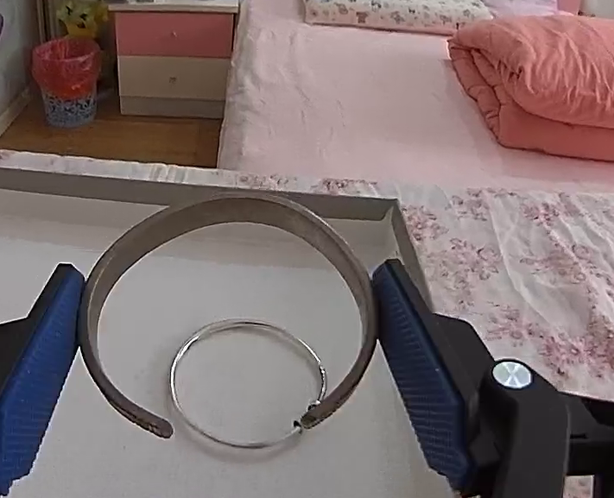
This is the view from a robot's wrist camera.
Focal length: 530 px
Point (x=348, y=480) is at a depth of 0.20 metres.
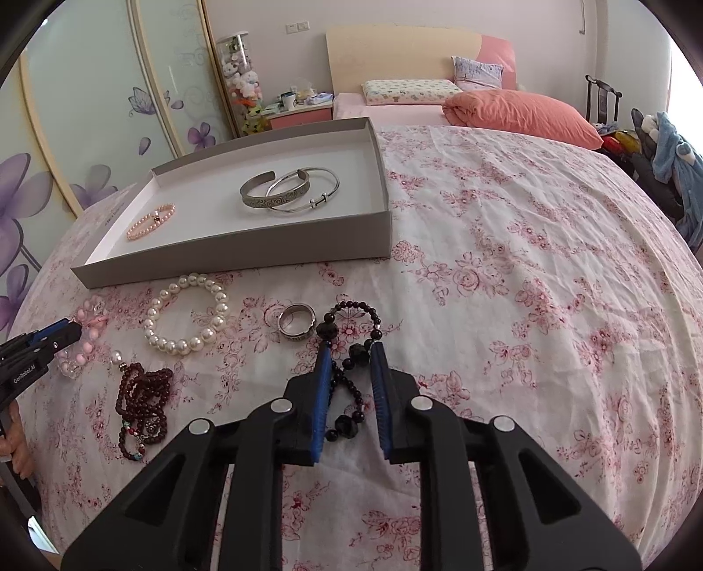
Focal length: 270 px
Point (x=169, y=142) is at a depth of 1.12 metres.
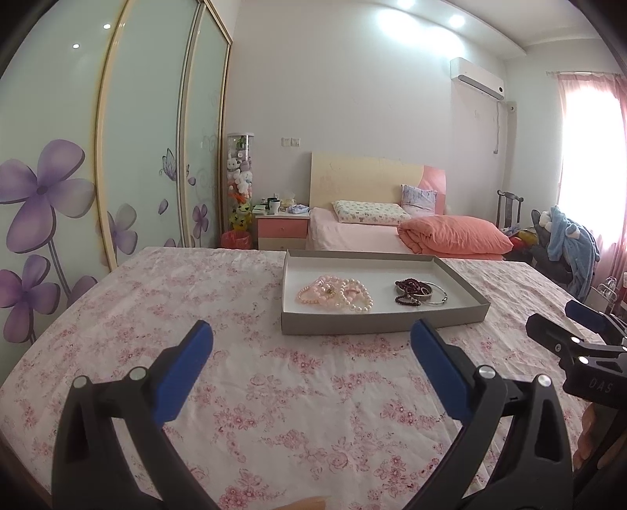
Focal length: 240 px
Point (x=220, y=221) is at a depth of 2.29 metres.
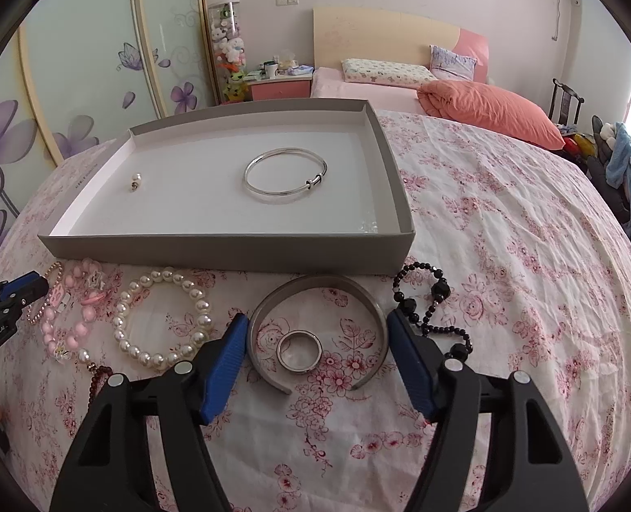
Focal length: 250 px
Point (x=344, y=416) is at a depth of 0.09 metres.
